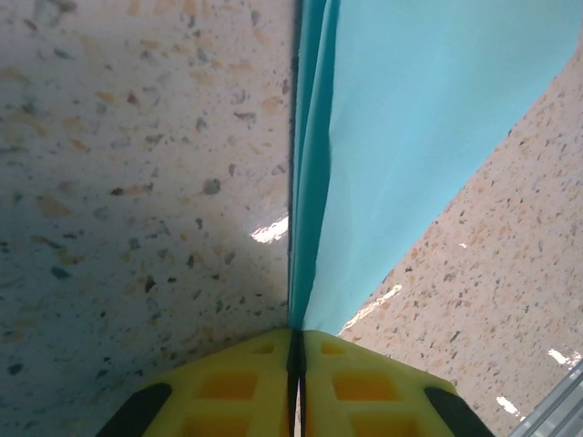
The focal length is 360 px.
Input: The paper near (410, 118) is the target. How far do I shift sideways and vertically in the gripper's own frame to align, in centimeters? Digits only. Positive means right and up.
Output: 2.9, 5.4
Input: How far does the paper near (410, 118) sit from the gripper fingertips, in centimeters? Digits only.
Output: 6.7
